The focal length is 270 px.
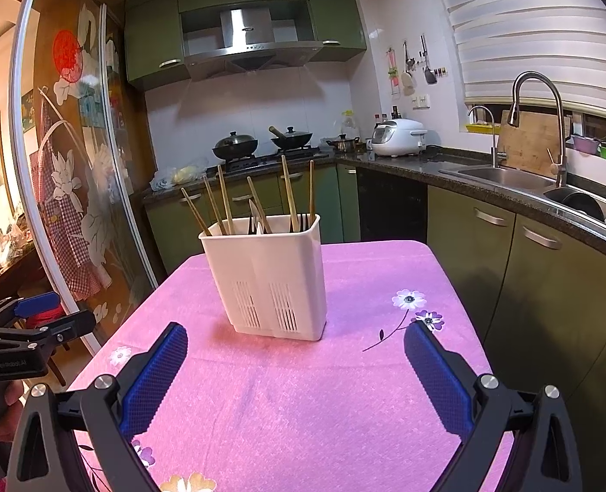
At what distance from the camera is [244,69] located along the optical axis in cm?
169.7

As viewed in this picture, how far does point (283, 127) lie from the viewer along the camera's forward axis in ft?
6.731

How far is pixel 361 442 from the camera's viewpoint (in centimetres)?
19.9

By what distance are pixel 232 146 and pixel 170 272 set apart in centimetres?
94.7

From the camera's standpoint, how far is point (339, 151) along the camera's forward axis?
1.871m

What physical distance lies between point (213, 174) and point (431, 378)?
1.890m

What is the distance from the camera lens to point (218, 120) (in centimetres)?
189.4

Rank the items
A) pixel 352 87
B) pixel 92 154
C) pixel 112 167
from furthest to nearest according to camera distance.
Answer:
pixel 352 87 > pixel 112 167 > pixel 92 154

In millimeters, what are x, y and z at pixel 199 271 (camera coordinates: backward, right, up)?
(-583, -238, -59)

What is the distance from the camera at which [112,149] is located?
1103 millimetres

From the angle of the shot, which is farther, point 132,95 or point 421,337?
point 132,95

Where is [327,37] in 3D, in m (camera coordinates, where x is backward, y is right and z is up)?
(-1.502, 0.193, 1.518)

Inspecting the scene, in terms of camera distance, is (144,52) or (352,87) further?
(352,87)

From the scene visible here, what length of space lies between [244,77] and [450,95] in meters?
1.541

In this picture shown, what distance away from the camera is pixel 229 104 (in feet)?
6.135

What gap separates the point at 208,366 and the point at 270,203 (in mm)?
1449

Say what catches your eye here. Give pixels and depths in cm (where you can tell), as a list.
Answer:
- glass sliding door (69, 183)
- pink flowered tablecloth (295, 400): 25.9 cm
- white plastic utensil holder (271, 281): 30.9 cm
- sink (507, 175): 80.3 cm

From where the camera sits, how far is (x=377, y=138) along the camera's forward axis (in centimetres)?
137.8
